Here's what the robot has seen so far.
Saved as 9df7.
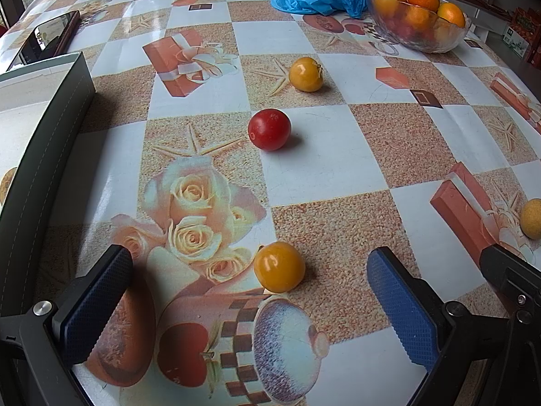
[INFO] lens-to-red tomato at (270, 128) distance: 13.9 centimetres.
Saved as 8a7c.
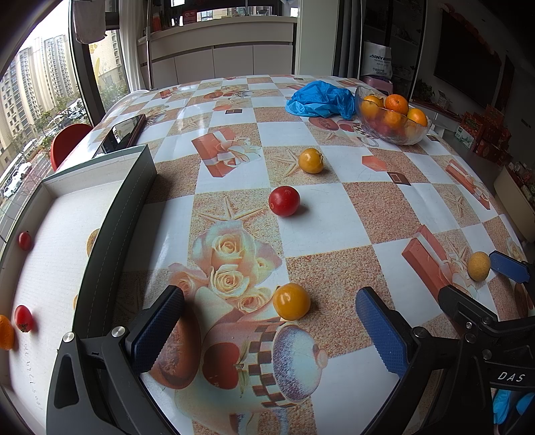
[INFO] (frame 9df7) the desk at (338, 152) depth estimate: 15.1 centimetres.
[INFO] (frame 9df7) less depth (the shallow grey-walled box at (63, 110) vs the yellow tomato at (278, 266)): The yellow tomato.
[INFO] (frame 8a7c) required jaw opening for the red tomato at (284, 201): 2.2 centimetres.
